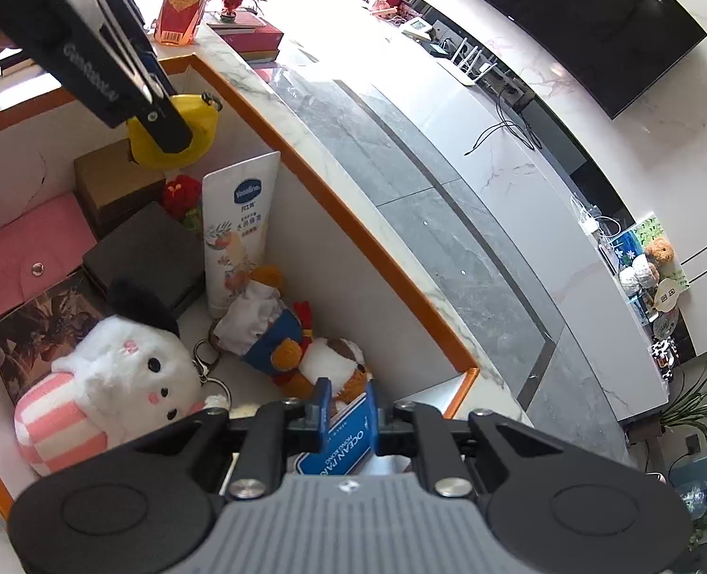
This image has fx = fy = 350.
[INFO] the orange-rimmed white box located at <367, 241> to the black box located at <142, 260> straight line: 5.7 inches
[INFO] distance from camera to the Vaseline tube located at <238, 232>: 7.8 inches
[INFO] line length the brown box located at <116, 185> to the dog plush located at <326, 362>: 7.5 inches
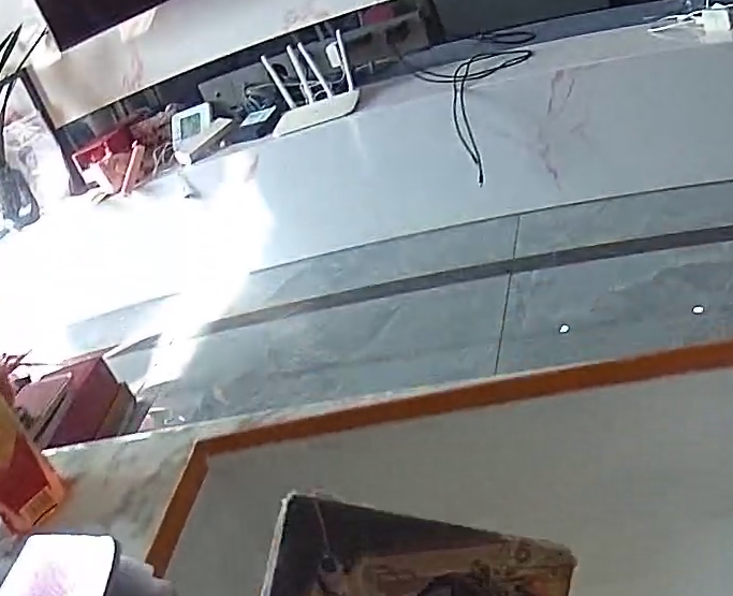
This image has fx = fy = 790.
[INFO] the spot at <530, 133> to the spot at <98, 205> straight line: 41.6 inches
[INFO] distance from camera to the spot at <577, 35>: 67.5 inches
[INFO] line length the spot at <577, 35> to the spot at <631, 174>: 14.0 inches
